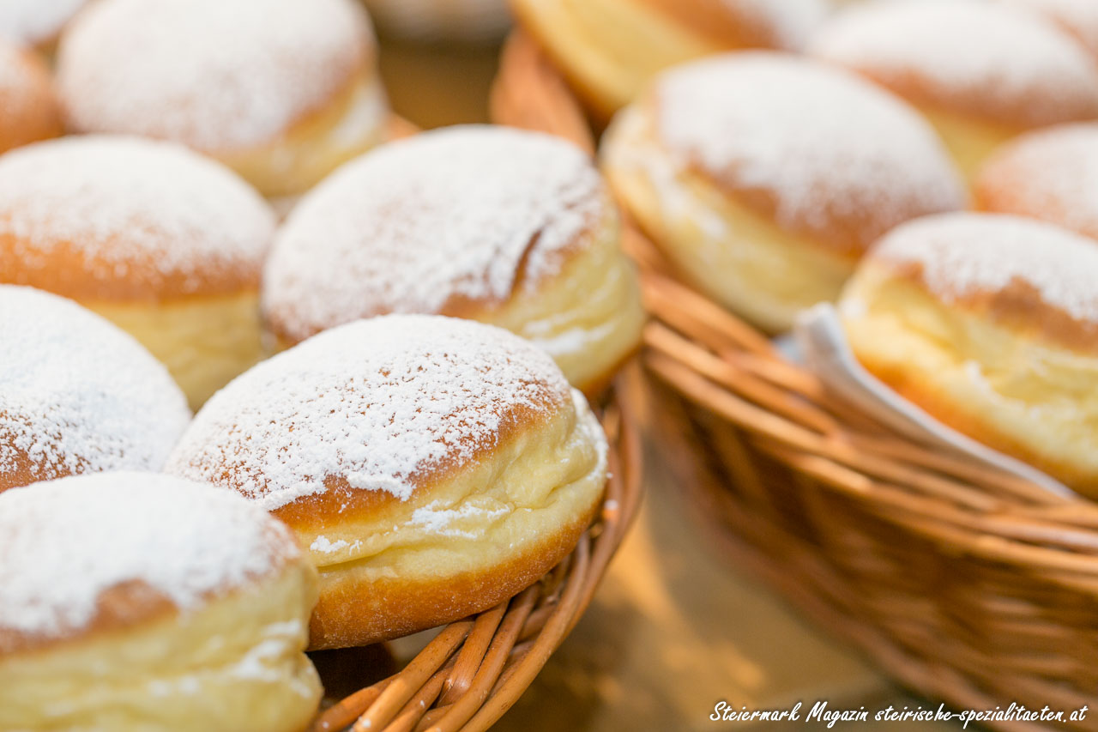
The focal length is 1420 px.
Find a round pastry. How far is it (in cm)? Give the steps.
Location: (407, 467)
Edge pixels: (180, 441), (602, 490)
Size in the image = sqrt((602 - 180)**2 + (490 - 441)**2) = 425 px
Real size ~ 8.7 cm
Distance from the camera = focal length * real size / size in the image = 1420 * 8.7 / 425 = 29.1 cm
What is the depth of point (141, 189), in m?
0.358
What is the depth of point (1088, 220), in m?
0.401
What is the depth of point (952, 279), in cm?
35.7
